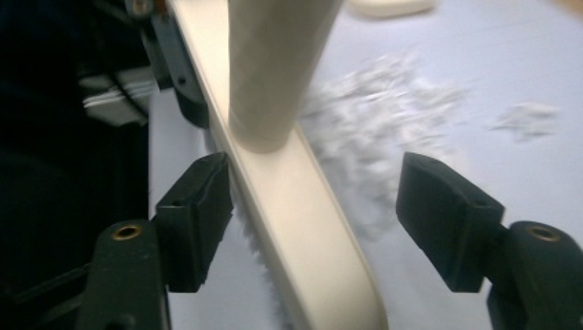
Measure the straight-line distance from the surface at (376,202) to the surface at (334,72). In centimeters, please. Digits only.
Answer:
15.4
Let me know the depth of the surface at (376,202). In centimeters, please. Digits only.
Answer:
21.5
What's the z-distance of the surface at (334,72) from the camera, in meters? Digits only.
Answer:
0.307
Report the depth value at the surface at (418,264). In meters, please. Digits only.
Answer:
0.189
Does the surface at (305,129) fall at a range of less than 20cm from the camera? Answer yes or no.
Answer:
no
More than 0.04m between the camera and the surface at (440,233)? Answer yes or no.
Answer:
yes
